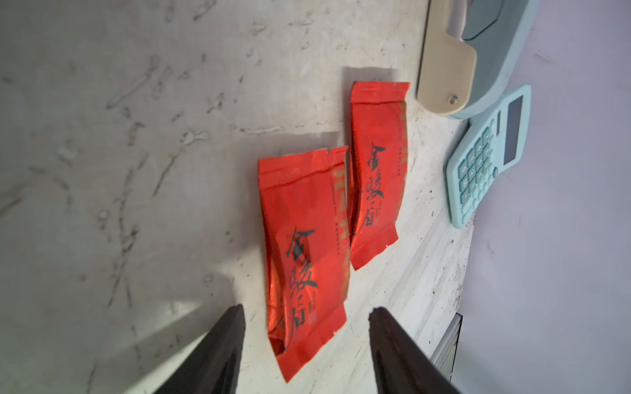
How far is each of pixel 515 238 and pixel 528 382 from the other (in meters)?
0.286

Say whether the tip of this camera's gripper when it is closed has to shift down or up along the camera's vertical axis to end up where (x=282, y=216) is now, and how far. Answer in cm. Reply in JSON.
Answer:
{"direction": "up", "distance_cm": 4.2}

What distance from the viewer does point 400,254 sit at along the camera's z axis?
8.41 inches

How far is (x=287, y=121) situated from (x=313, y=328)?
103mm

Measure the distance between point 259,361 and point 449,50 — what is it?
0.220 m

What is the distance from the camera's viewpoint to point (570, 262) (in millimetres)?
347

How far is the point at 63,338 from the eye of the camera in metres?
0.064

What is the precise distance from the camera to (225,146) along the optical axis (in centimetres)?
8.4

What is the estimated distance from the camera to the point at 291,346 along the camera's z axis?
0.113 meters

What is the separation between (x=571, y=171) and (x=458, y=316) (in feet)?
1.126

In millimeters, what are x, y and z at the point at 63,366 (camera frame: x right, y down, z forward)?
(-73, 48, 65)

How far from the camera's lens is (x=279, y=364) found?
0.112m

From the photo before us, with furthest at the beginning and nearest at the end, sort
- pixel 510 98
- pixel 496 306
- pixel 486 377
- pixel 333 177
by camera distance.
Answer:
pixel 486 377 > pixel 496 306 > pixel 510 98 > pixel 333 177

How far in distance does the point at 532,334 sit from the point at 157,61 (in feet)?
2.097

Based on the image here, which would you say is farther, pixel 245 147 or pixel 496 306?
pixel 496 306

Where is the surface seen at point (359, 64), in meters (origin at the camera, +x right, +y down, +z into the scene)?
(0.028, -0.068, 0.124)

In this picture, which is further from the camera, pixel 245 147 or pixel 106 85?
pixel 245 147

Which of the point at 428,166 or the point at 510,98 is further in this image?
the point at 510,98

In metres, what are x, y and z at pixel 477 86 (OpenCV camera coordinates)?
(0.110, -0.067, 0.145)

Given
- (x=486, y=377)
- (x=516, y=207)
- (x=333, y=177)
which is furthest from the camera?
(x=486, y=377)

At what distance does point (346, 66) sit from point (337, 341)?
0.578ft

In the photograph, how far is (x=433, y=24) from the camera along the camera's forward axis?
15.8cm

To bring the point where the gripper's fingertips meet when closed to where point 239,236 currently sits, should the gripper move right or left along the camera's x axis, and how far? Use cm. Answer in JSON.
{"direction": "left", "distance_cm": 3.1}

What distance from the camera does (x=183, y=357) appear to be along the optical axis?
3.54 inches

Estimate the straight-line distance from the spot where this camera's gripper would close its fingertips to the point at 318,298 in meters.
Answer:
0.023

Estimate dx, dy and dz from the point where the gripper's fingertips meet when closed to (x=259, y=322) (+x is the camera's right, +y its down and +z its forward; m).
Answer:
(-0.026, 0.011, 0.019)

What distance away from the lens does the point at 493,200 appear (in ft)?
1.312
